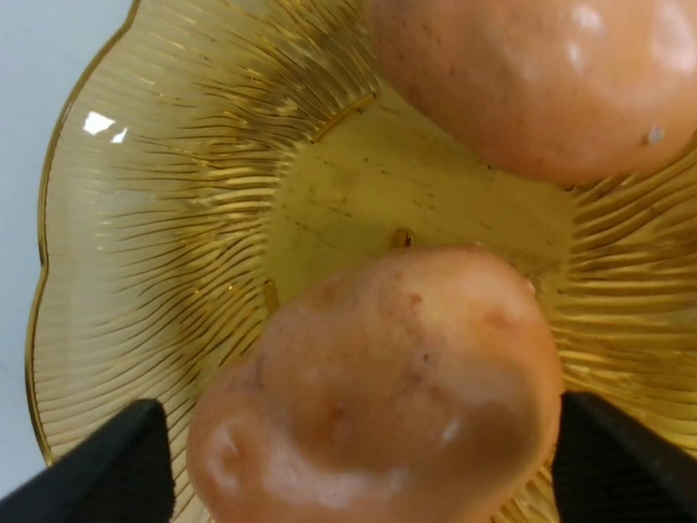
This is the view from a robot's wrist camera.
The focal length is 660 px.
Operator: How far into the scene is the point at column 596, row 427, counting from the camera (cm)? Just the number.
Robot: 10.8
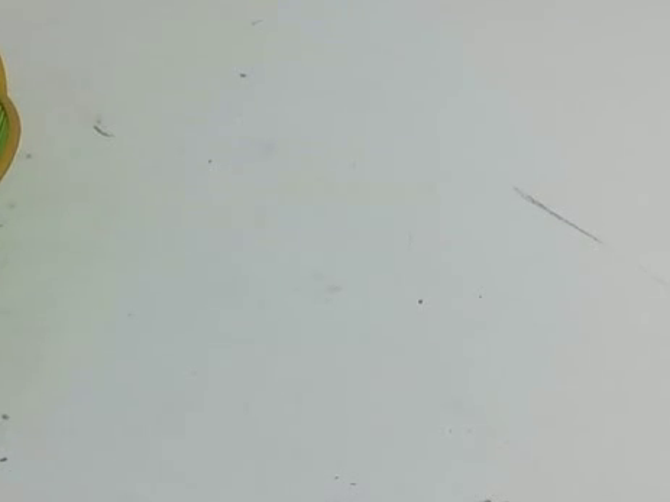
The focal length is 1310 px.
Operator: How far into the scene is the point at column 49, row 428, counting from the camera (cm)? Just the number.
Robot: 32.1
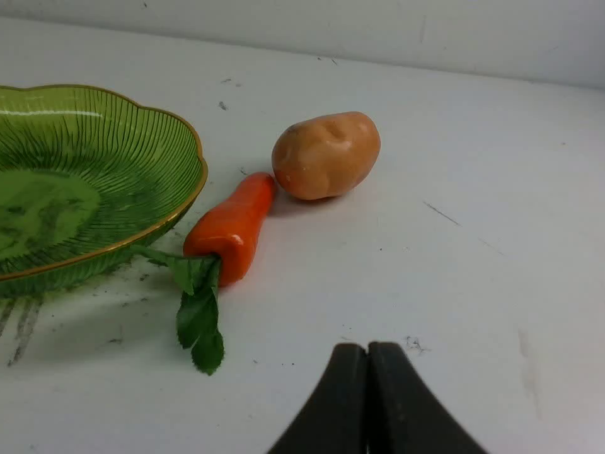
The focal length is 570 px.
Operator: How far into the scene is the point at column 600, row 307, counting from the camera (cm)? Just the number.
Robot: 36.9
